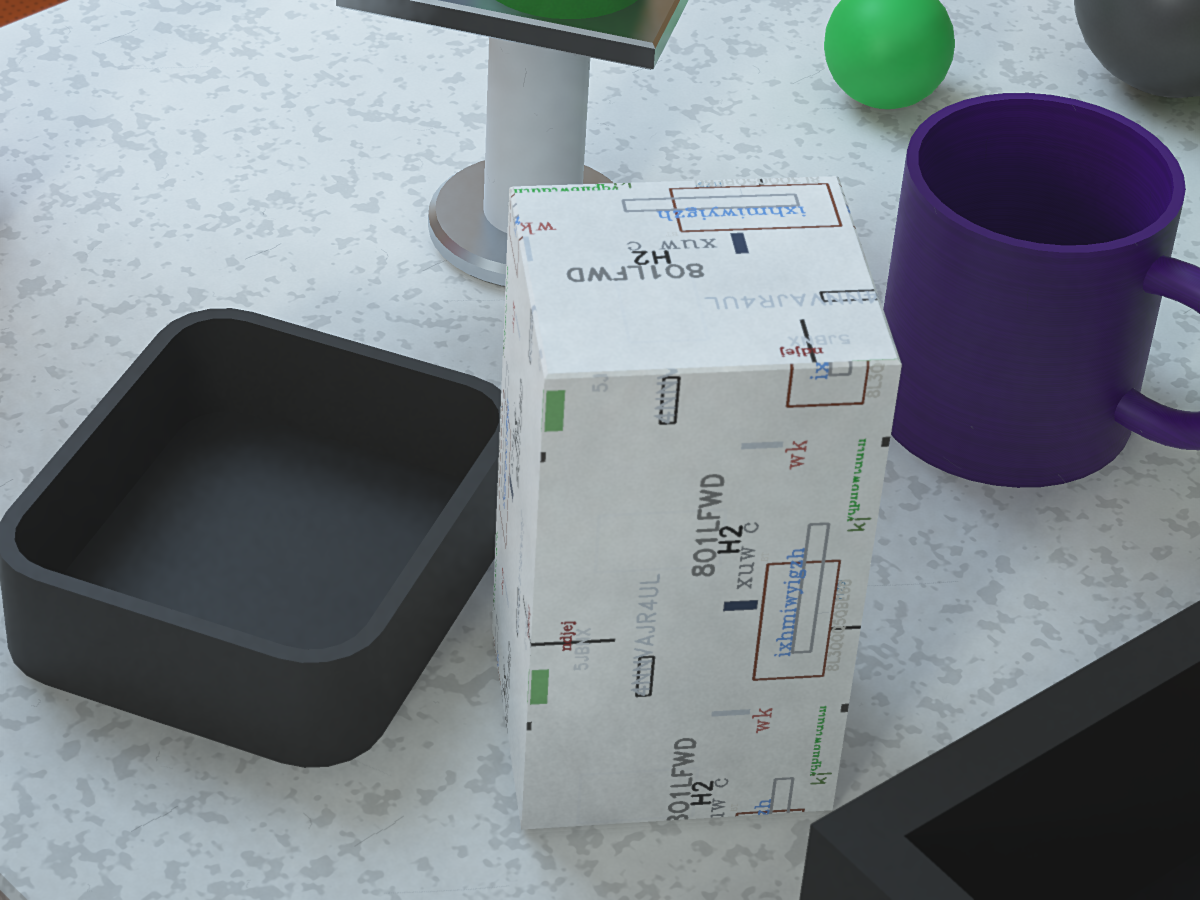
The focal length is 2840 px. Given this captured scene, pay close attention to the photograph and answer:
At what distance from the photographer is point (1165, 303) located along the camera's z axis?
2.651 feet

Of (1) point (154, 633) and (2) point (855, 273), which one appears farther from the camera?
(1) point (154, 633)

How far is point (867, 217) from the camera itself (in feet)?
2.732

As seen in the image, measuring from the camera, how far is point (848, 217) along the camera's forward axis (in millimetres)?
603

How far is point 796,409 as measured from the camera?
1.874ft

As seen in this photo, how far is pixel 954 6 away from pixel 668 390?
39.9cm

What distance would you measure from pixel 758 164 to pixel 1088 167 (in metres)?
0.128

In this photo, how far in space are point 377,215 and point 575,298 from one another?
254 millimetres

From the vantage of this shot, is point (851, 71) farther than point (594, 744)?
Yes

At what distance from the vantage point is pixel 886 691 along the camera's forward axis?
26.89 inches

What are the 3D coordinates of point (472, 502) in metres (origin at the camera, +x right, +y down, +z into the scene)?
(-0.031, 0.013, 0.680)

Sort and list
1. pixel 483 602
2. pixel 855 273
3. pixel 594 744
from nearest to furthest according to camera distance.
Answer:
pixel 855 273 → pixel 594 744 → pixel 483 602

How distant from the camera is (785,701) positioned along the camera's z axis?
0.626 m

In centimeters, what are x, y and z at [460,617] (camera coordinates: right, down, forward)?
(-3.4, 4.1, 69.5)

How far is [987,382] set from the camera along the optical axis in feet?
2.372

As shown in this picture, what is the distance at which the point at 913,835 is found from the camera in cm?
55.0

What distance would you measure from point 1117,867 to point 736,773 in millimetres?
86

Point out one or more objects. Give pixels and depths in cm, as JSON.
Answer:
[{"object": "box", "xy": [685, 495], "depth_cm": 58.2}]
